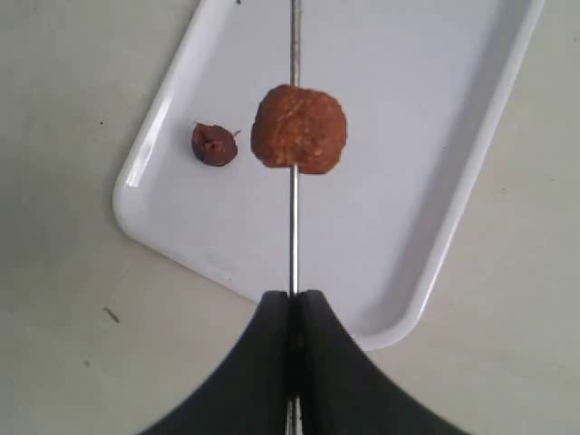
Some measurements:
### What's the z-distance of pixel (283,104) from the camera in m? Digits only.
0.10

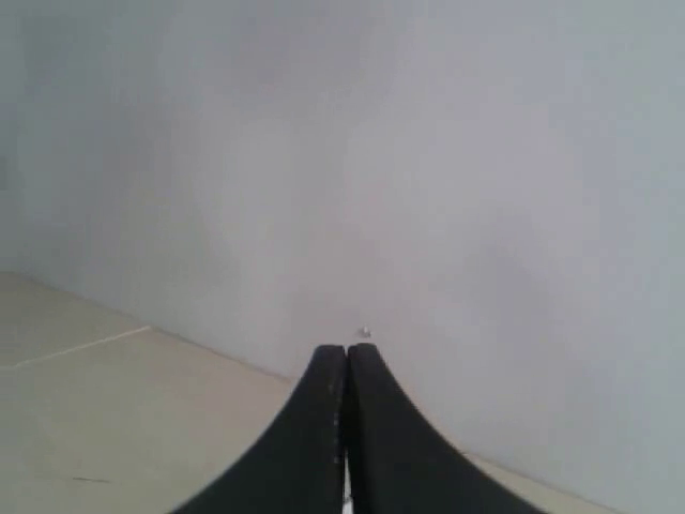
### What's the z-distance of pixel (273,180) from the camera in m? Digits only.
0.86

